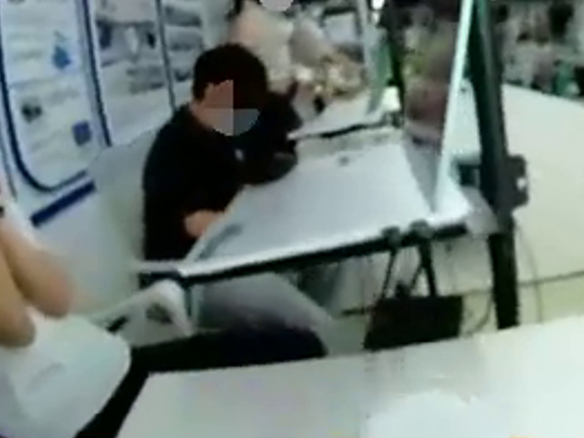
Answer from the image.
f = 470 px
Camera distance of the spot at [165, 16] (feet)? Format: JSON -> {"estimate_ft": 11.0}
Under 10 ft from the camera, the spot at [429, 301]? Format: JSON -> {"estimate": true}
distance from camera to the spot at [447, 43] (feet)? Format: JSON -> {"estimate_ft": 1.2}
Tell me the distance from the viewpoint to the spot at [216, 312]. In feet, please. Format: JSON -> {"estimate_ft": 4.0}
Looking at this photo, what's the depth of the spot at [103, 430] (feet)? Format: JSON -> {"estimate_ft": 2.5}
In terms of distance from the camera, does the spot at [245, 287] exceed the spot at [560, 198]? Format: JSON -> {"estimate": false}
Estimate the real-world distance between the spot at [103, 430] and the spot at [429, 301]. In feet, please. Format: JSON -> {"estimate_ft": 3.9}
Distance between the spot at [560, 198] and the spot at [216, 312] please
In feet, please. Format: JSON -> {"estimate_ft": 4.6}
